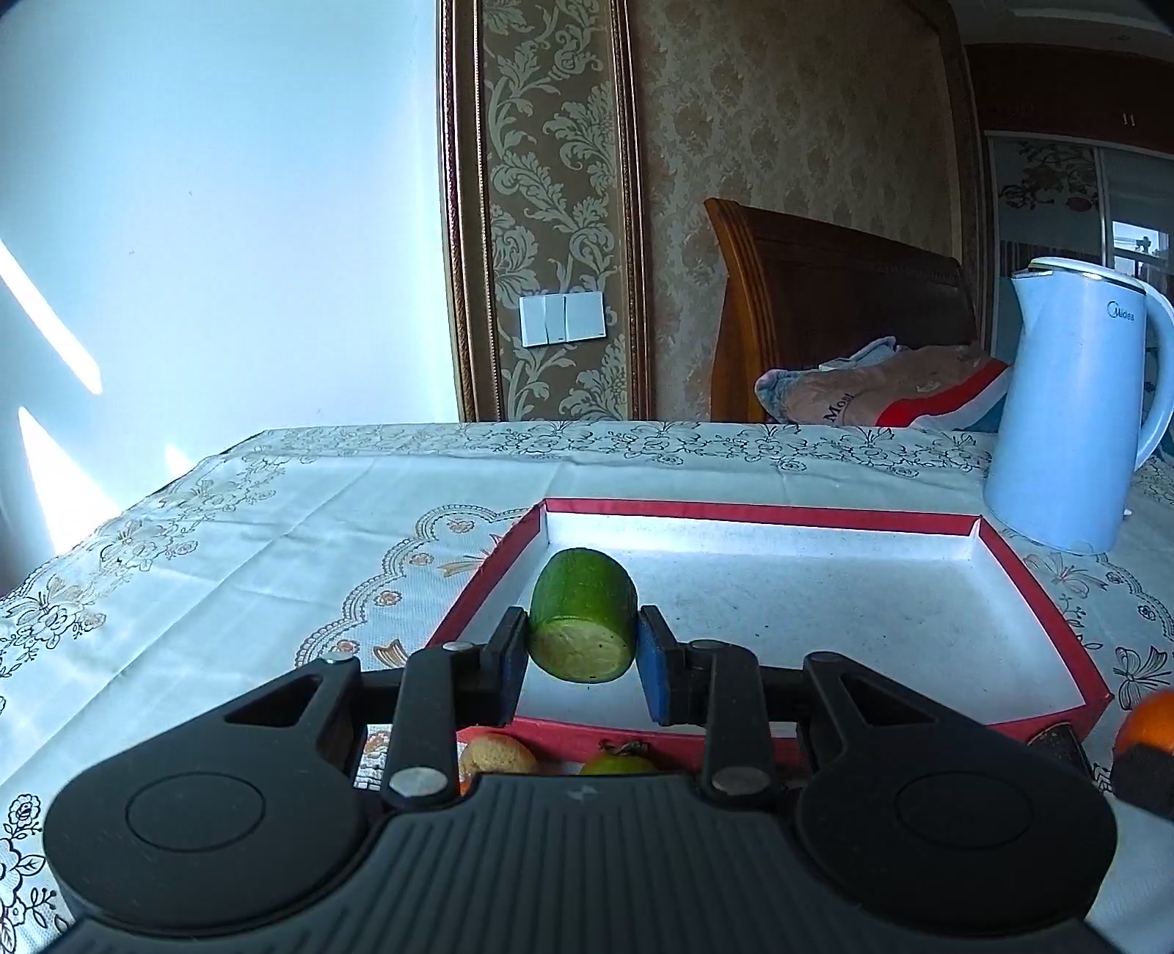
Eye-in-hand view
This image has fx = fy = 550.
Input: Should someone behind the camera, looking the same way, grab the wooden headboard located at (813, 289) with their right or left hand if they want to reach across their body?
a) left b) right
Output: a)
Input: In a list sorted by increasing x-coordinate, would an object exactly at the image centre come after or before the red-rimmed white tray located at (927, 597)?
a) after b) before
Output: b)
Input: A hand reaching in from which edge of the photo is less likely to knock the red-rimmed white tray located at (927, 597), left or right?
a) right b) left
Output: b)
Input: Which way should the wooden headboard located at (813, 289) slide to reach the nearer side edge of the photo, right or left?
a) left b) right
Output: b)
